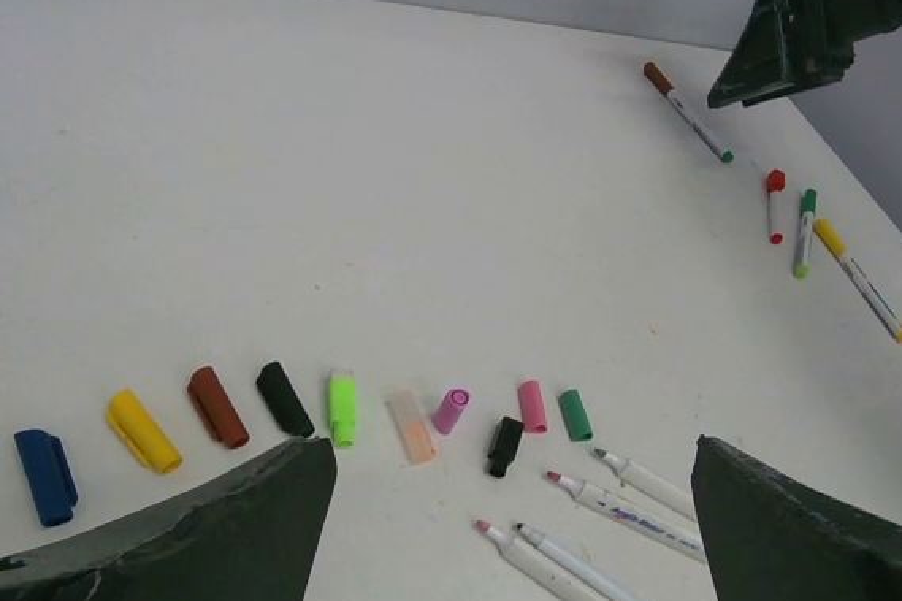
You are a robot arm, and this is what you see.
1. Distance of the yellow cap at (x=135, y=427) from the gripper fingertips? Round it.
21 centimeters.
